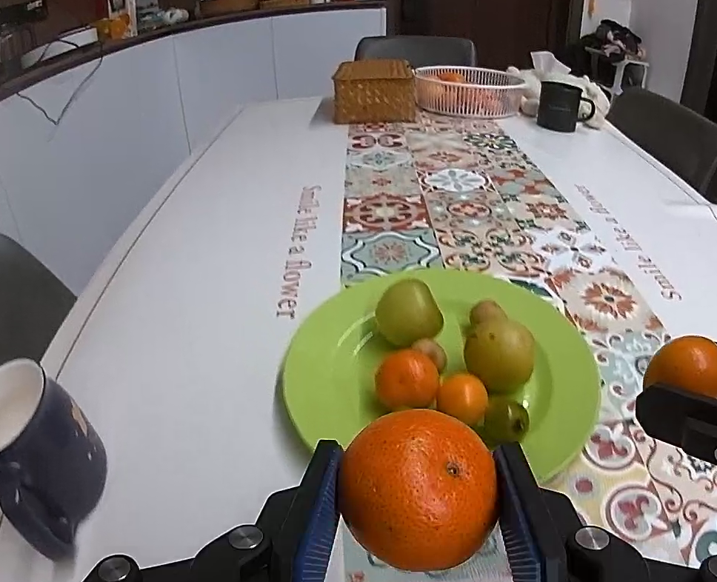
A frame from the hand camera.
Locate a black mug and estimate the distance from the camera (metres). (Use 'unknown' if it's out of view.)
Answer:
<561, 106>, 0.79 meters
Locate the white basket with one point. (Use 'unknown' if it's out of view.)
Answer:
<472, 90>
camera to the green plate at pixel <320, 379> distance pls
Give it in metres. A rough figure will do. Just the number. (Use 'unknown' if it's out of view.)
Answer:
0.30
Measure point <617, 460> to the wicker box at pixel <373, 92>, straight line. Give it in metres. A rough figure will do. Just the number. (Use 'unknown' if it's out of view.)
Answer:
0.76
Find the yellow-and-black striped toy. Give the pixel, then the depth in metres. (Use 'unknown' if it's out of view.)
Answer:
unknown
